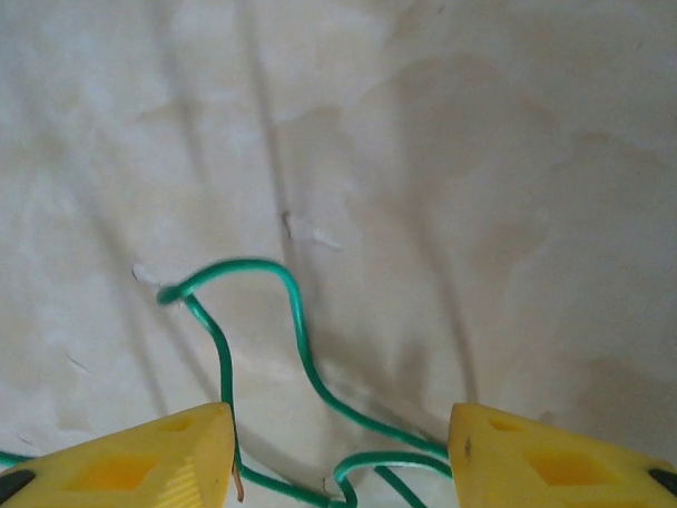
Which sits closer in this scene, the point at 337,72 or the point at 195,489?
the point at 195,489

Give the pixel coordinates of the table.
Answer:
[428,155]

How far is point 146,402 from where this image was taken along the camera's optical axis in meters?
0.135

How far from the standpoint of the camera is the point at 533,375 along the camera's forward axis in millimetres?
102

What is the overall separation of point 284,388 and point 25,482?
6.7 centimetres

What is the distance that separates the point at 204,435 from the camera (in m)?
0.075

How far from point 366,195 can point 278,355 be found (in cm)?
5.0

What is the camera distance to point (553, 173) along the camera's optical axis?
9.4cm

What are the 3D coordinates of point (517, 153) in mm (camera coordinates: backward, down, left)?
(-95, -22, -39)

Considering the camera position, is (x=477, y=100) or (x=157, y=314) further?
(x=157, y=314)

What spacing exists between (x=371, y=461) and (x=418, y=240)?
6.1 centimetres

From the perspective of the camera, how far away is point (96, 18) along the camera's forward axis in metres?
0.119

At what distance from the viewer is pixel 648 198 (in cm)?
9.0

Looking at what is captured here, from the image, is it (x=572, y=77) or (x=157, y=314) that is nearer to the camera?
(x=572, y=77)

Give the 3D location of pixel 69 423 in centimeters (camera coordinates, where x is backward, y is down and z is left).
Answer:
(-14.6, 5.8, 9.1)

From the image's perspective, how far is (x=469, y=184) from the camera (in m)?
0.099

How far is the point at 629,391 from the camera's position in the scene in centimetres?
9.6

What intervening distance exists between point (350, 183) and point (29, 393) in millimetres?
135
